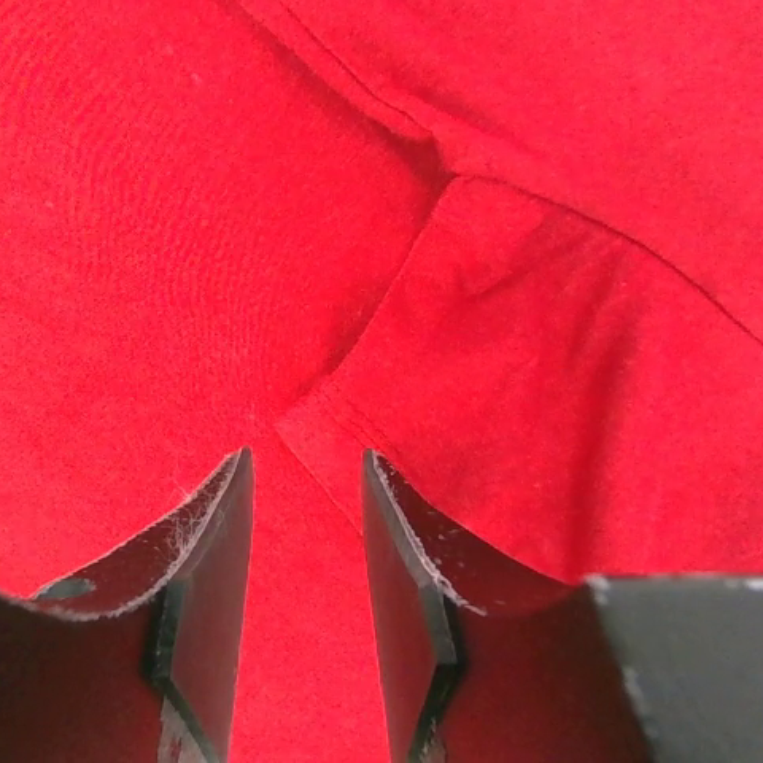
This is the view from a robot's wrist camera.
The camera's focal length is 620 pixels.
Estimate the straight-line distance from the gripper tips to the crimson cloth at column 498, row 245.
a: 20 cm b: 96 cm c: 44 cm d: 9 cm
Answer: d
